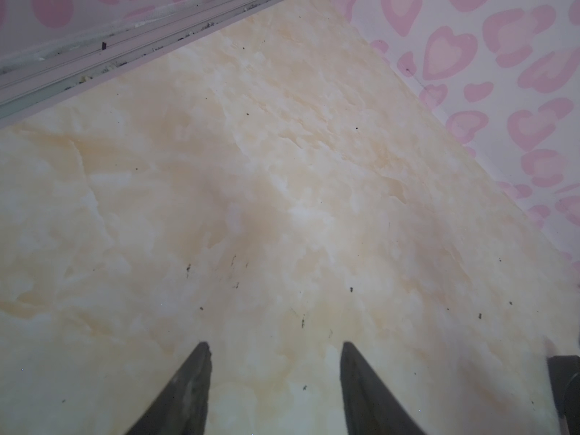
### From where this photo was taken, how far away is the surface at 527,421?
about 28.0 cm

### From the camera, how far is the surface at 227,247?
about 18.2 cm

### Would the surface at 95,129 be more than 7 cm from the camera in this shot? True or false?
true

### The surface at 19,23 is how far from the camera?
about 18.3 cm

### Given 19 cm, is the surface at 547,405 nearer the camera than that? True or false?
false

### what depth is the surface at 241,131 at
about 22.7 cm

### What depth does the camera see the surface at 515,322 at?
about 33.6 cm

